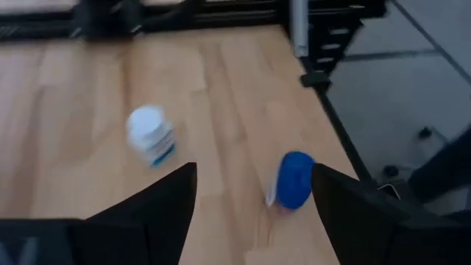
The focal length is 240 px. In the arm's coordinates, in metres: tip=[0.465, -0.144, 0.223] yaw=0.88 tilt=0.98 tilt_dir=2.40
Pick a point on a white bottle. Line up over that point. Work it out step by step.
White bottle: pixel (151, 139)
Spot straight below the gripper: (231, 258)
Offset right in the picture ≈ -0.104 m
Offset up in the picture ≈ 0.116 m
Picture right, in the arm's axes = (cos(yaw), sin(yaw)) = (cos(0.88), sin(0.88)) = (0.637, 0.771)
Picture up, in the arm's axes = (-sin(yaw), cos(yaw)) = (-0.771, 0.637)
Move = offset right * picture right + offset up * picture up = -0.104 * (0.637, 0.771) + 0.116 * (-0.771, 0.637) = (-0.156, -0.006) m
New position = tip + move = (0.465, -0.144) + (-0.156, -0.006) = (0.309, -0.150) m
Distance to move = sqrt((-0.156)^2 + (-0.006)^2) = 0.156 m
Lined up already (within 0.02 m)? 0.156 >= 0.02, so no
